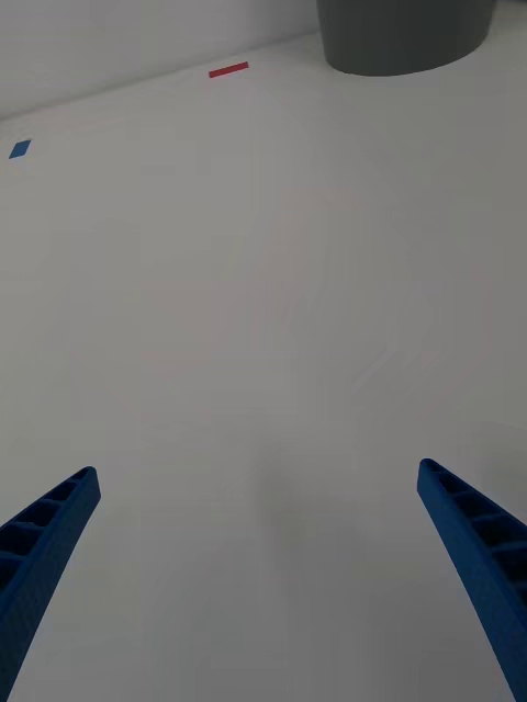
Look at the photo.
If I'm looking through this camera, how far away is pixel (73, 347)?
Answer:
257 mm.
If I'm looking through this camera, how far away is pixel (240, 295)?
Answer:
256 mm.
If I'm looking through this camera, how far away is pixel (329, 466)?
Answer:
181 mm.
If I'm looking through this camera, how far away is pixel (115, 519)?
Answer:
185 mm.
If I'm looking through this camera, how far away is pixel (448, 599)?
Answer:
145 mm.
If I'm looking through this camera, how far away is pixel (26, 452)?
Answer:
216 mm.
